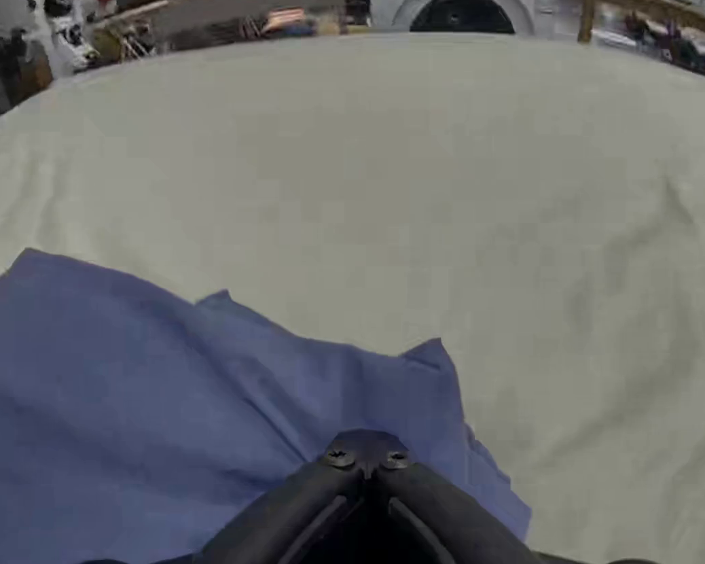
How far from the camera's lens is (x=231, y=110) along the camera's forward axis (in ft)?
1.328

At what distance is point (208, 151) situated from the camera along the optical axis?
0.323 metres

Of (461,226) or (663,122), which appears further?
(663,122)

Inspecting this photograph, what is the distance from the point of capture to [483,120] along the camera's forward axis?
13.01 inches

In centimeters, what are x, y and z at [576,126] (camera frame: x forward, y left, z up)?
(32.0, -22.2, 15.4)

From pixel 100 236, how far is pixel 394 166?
22.1cm

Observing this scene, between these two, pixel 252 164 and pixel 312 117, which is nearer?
pixel 252 164

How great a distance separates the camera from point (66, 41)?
93.86 inches

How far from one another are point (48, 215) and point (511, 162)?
1.300 feet

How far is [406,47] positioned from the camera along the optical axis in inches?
24.50

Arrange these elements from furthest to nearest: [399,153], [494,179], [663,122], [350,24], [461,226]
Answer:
[350,24]
[663,122]
[399,153]
[494,179]
[461,226]

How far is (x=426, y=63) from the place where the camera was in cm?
50.6

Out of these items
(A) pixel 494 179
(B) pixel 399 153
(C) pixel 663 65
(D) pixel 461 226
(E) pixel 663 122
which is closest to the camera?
(D) pixel 461 226

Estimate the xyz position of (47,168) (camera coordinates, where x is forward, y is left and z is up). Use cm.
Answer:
(36.5, 37.7, 13.5)

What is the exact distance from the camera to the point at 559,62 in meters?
0.537

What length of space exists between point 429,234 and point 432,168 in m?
0.075

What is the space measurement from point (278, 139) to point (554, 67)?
1.571ft

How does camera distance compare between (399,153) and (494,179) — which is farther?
(399,153)

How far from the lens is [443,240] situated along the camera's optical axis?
8.35 inches

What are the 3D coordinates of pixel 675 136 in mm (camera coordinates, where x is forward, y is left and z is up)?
(311, -362, 160)

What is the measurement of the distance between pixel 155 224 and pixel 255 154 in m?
0.108

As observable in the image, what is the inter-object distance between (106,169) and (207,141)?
0.358 feet

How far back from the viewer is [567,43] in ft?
2.291
